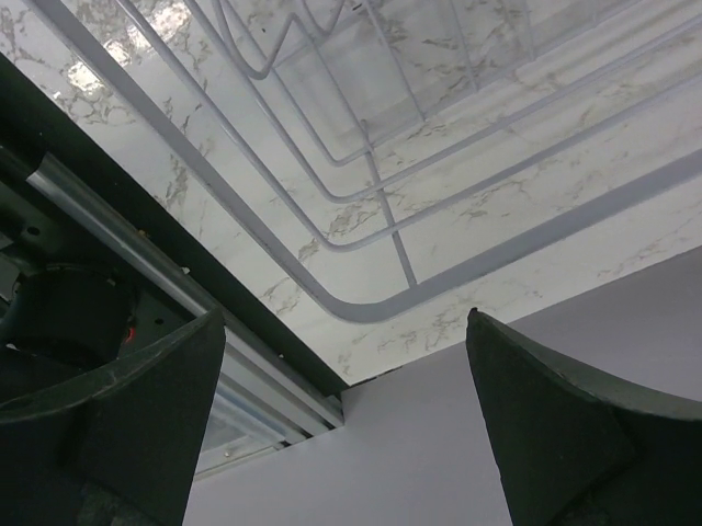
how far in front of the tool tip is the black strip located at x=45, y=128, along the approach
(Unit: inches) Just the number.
4.6

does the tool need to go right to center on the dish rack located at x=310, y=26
no

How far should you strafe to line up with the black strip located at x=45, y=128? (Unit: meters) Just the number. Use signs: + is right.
-0.154

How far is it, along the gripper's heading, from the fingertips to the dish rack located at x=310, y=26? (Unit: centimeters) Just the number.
13.6

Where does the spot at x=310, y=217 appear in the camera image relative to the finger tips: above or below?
above

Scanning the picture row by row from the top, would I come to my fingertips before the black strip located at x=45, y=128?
no

